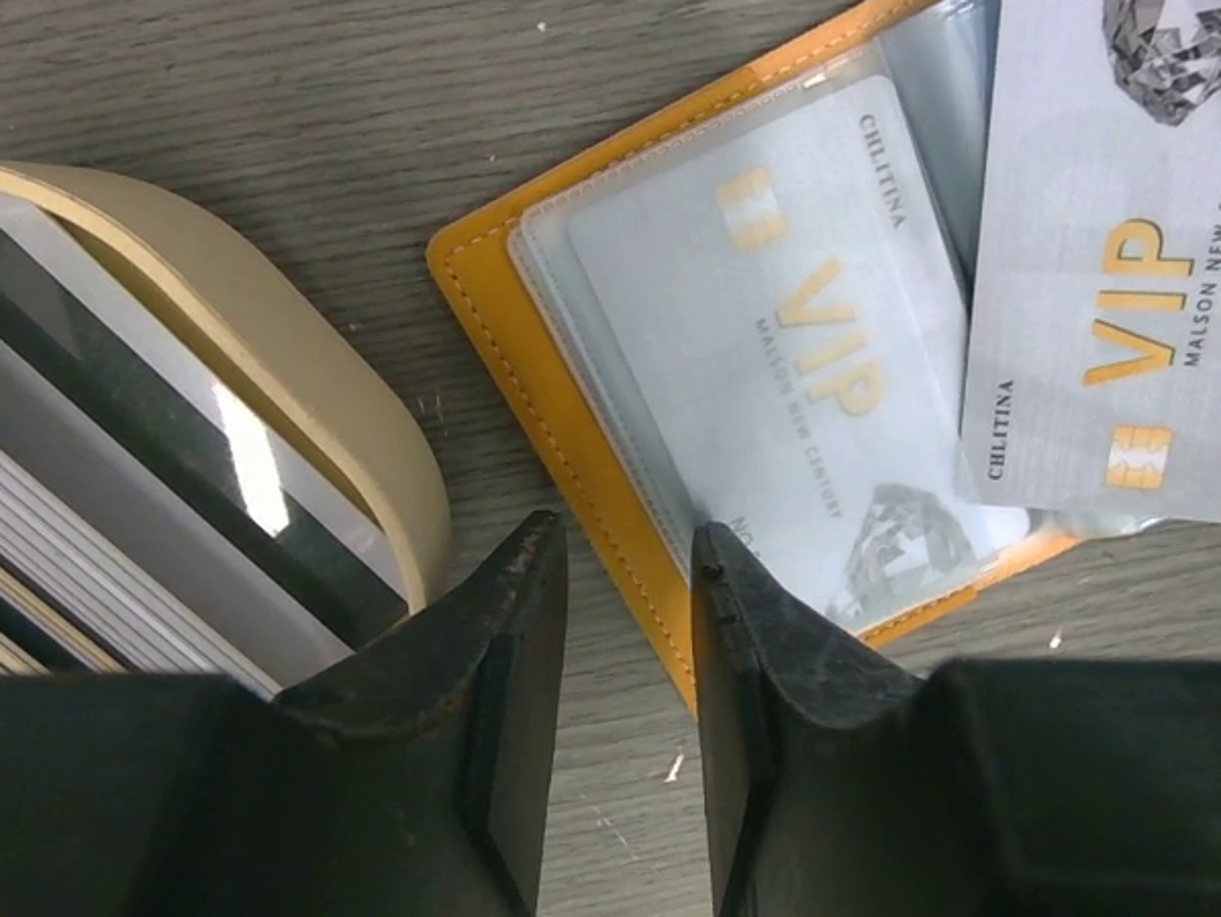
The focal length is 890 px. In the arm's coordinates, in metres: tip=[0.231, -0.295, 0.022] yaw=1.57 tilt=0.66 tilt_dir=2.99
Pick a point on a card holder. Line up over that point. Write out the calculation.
Card holder: at (484, 252)
Where the gripper would land: (623, 535)
Gap right in the image ≈ -0.022 m
Gap up in the image ≈ 0.048 m
Image right, in the arm's axes = (cos(yaw), sin(yaw)) = (cos(1.57), sin(1.57)) = (0.001, 1.000)
Image up, in the arm's axes = (-sin(yaw), cos(yaw)) = (-1.000, 0.001)
Move = gap right · image right + gap up · image up = -0.022 · (0.001, 1.000) + 0.048 · (-1.000, 0.001) = (-0.048, -0.022) m
Goal = tip + move = (0.231, -0.295) + (-0.048, -0.022) = (0.183, -0.317) m
Distance to move = √((-0.048)² + (-0.022)²) = 0.053 m
Lined up to begin with (within 0.02 m)? 0.053 ≥ 0.02, so no
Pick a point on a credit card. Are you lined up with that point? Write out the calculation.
Credit card: at (1189, 227)
Where the gripper would land: (623, 535)
Gap right in the image ≈ 0.079 m
Gap up in the image ≈ 0.052 m
Image right, in the arm's axes = (cos(yaw), sin(yaw)) = (cos(1.57), sin(1.57)) = (0.001, 1.000)
Image up, in the arm's axes = (-sin(yaw), cos(yaw)) = (-1.000, 0.001)
Move = gap right · image right + gap up · image up = 0.079 · (0.001, 1.000) + 0.052 · (-1.000, 0.001) = (-0.052, 0.079) m
Goal = tip + move = (0.231, -0.295) + (-0.052, 0.079) = (0.179, -0.216) m
Distance to move = √((-0.052)² + 0.079²) = 0.095 m
Lined up (within 0.02 m)? 0.095 ≥ 0.02, so no
